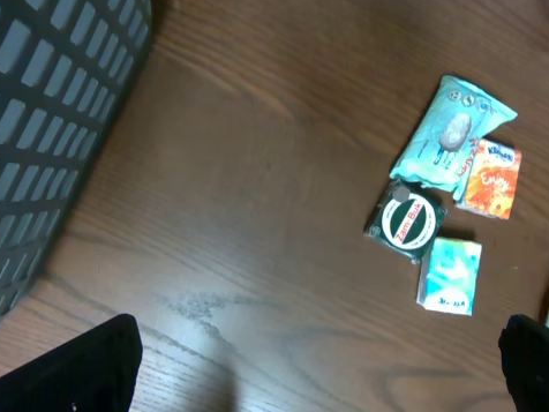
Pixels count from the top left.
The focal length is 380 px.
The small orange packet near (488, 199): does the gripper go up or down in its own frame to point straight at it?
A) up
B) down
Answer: B) down
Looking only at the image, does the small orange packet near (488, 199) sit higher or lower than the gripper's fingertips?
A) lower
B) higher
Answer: B) higher
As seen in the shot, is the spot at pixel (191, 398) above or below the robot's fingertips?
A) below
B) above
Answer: A) below
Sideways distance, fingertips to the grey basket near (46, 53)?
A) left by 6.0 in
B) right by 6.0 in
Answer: A) left by 6.0 in
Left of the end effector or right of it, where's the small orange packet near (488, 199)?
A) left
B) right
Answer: B) right
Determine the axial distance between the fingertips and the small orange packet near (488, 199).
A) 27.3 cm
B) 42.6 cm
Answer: A) 27.3 cm
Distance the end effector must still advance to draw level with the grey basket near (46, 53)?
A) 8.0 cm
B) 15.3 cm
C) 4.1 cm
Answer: B) 15.3 cm
